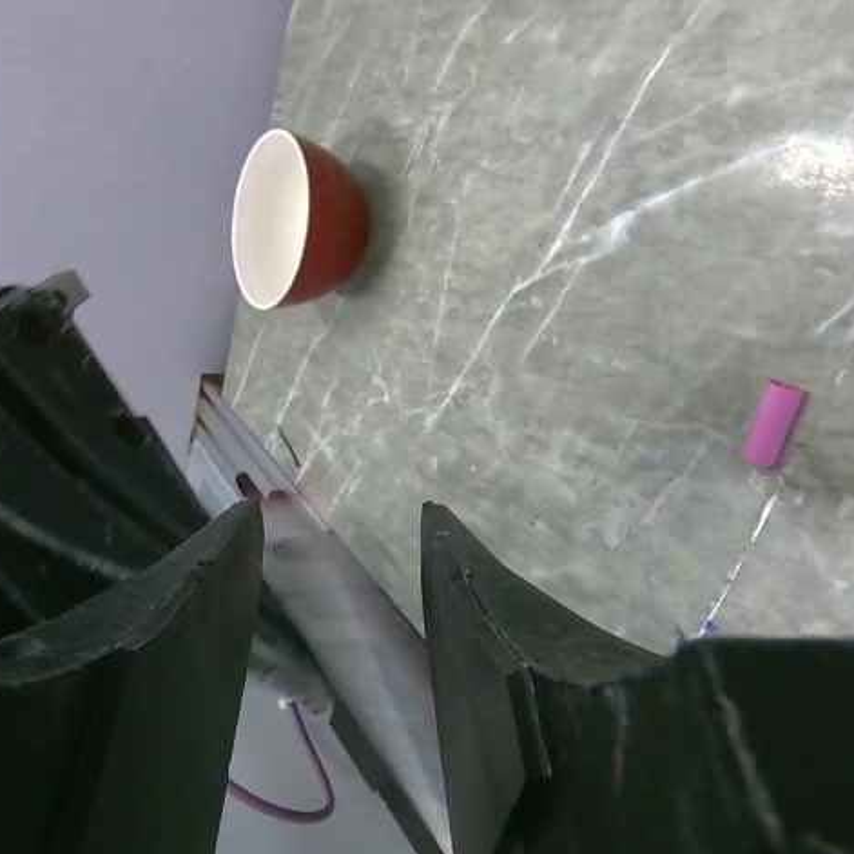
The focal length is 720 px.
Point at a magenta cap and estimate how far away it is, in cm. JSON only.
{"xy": [782, 399], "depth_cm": 25.5}
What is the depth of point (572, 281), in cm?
34.1
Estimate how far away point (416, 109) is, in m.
0.440
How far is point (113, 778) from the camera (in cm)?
6.6
